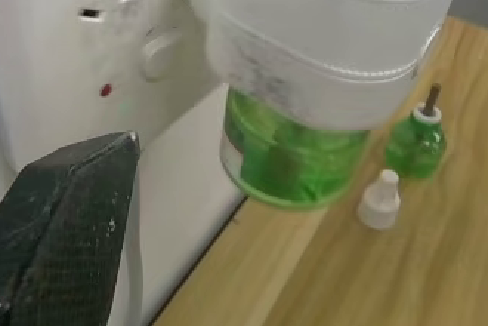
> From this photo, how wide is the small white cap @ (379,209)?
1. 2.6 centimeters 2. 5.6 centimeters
1
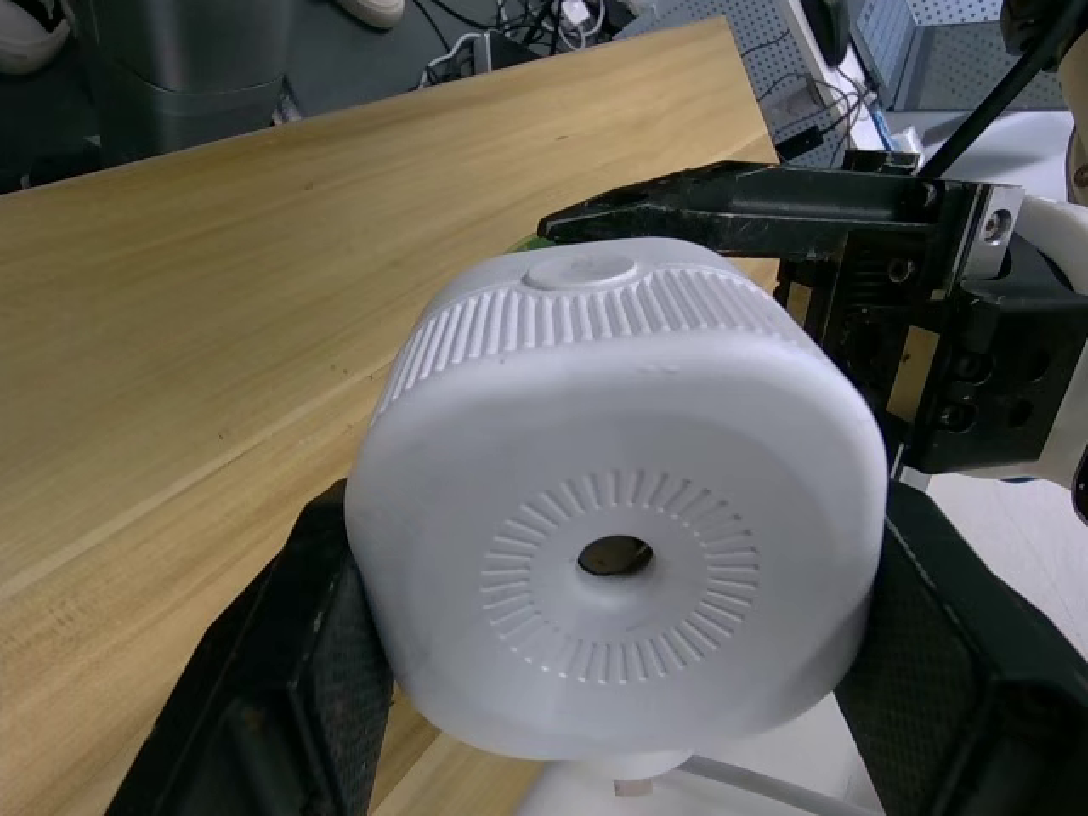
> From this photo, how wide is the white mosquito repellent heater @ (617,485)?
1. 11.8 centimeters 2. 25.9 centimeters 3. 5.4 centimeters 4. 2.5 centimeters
3
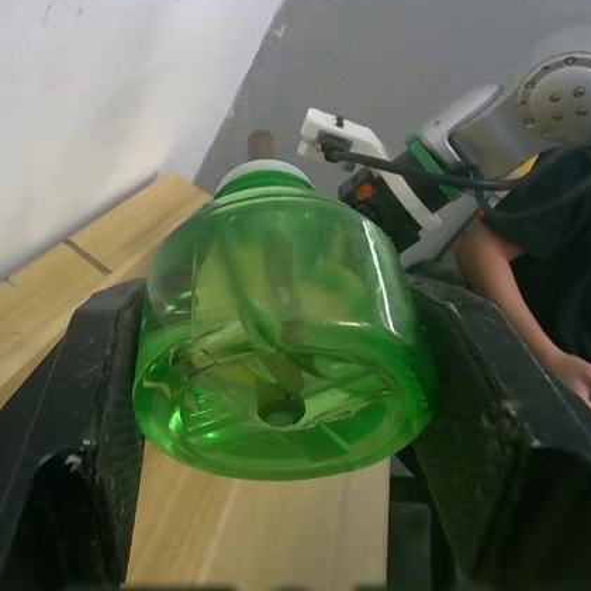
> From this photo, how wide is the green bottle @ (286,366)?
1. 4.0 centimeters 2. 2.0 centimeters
1
